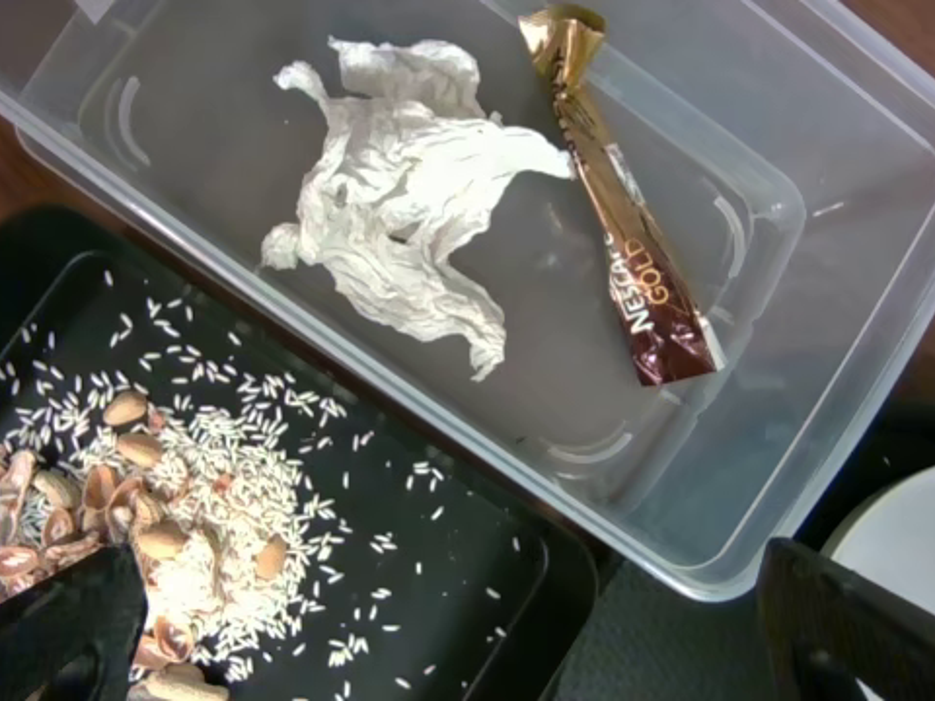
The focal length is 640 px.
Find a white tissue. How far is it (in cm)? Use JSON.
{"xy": [421, 162], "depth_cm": 24.3}
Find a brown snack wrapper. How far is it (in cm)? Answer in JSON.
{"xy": [676, 353], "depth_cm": 27.1}
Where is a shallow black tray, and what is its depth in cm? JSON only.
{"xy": [32, 285], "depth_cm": 26.5}
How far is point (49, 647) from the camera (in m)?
0.07
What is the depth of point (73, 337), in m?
0.27
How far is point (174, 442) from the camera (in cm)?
26.8
